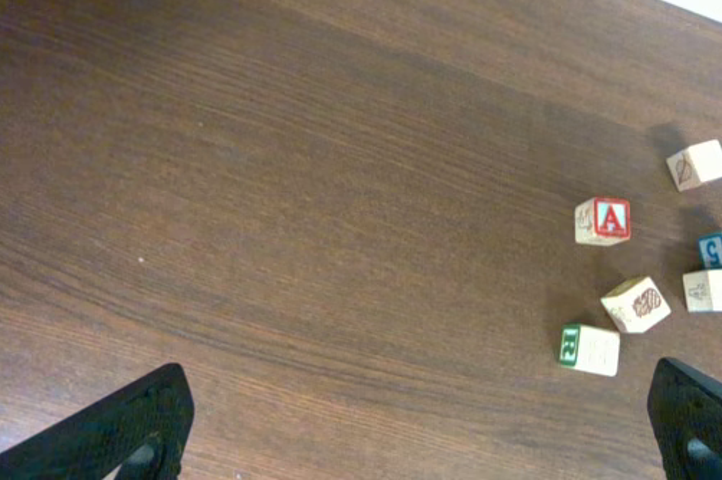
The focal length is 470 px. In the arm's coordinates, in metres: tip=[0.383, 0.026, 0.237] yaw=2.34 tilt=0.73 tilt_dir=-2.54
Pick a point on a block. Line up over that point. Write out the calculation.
Block: pixel (634, 305)
Going straight down, the gripper lands at: (370, 359)
Offset right in the image ~ 0.190 m
Offset up in the image ~ 0.040 m
Image right, in the arm's axes = (cos(yaw), sin(yaw)) = (cos(2.34), sin(2.34)) = (-0.696, 0.718)
Image up, in the arm's axes = (-sin(yaw), cos(yaw)) = (-0.718, -0.696)
Move = offset right * image right + offset up * image up = 0.190 * (-0.696, 0.718) + 0.040 * (-0.718, -0.696) = (-0.161, 0.109) m
Target = tip + move = (0.383, 0.026) + (-0.161, 0.109) = (0.222, 0.135) m
Distance to move = sqrt((-0.161)**2 + 0.109**2) = 0.194 m
Lined up before the move (within 0.02 m)? 0.194 >= 0.02, so no
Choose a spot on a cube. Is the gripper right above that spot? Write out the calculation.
Cube: pixel (699, 164)
Going straight down, the gripper lands at: (370, 359)
Offset right in the image ~ 0.261 m
Offset up in the image ~ 0.156 m
Image right, in the arm's axes = (cos(yaw), sin(yaw)) = (cos(2.34), sin(2.34)) = (-0.696, 0.718)
Image up, in the arm's axes = (-sin(yaw), cos(yaw)) = (-0.718, -0.696)
Move = offset right * image right + offset up * image up = 0.261 * (-0.696, 0.718) + 0.156 * (-0.718, -0.696) = (-0.294, 0.079) m
Target = tip + move = (0.383, 0.026) + (-0.294, 0.079) = (0.089, 0.105) m
Distance to move = sqrt((-0.294)**2 + 0.079**2) = 0.304 m
Lined up (within 0.02 m)? 0.304 >= 0.02, so no
